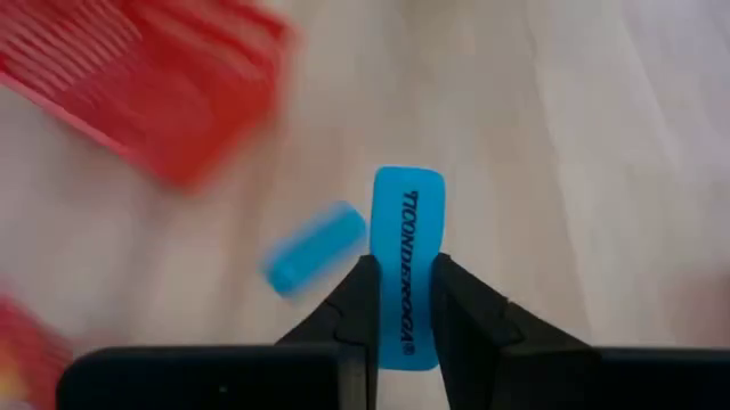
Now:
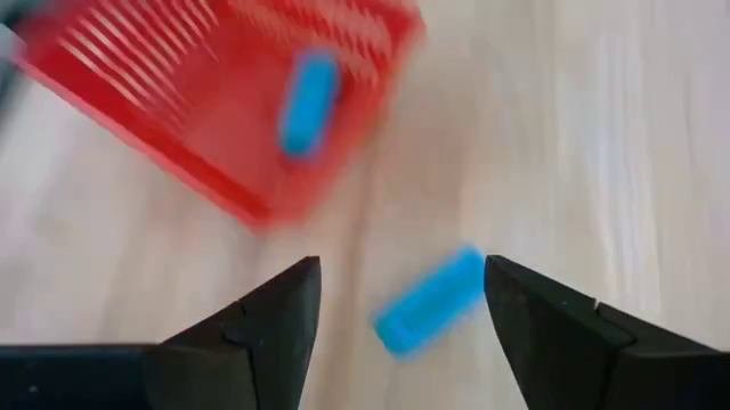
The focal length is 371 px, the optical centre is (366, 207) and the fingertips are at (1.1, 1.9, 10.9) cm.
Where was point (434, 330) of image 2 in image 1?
[316, 268]
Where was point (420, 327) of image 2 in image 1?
[304, 267]
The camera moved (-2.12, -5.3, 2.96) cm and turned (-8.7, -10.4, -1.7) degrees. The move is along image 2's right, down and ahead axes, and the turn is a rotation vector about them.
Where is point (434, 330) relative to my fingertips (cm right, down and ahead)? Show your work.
Same point in image 1: (316, 268)
Lens distortion: small
With the camera's turn undone = (316, 268) rotated by (8.7, 10.4, 1.7) degrees = (383, 210)
Parallax in y = 210 - 330 = -120 px
Pixels from centre = 210 - 207 = 3 px
Depth = (focal length * move down - pixels from centre * move ahead) / parallax = (371 * (-5.3) - 3 * 2.96) / (-120) = (-1966.3 - 8.88) / (-120) = -1975.18 / (-120) = 16.5 cm
Right of the camera = (x - centre x) * depth / focal length = (434 - 366) * 16.5 / 371 = 3.0 cm
Down from the camera = (y - centre y) * depth / focal length = (330 - 207) * 16.5 / 371 = 5.5 cm
From the fingertips = (right, down, depth) - fingertips = (3.0, 5.5, 16.5) - (1.1, 1.9, 10.9) = (1.9, 3.6, 5.6) cm
Between the fingers? no
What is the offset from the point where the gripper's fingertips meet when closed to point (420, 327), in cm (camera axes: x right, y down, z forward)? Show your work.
Same point in image 1: (304, 267)
Lens distortion: small
With the camera's turn undone = (304, 267) rotated by (8.7, 10.4, 1.7) degrees = (371, 209)
Parallax in y = 209 - 327 = -118 px
Pixels from centre = 209 - 207 = 2 px
Depth = (focal length * move down - pixels from centre * move ahead) / parallax = (371 * (-5.3) - 2 * 2.96) / (-118) = (-1966.3 - 5.92) / (-118) = -1972.22 / (-118) = 16.7 cm
Right of the camera = (x - centre x) * depth / focal length = (420 - 366) * 16.7 / 371 = 2.4 cm
Down from the camera = (y - centre y) * depth / focal length = (327 - 207) * 16.7 / 371 = 5.4 cm
From the fingertips = (right, down, depth) - fingertips = (2.4, 5.4, 16.7) - (1.1, 1.9, 10.9) = (1.3, 3.5, 5.8) cm
Between the fingers? no
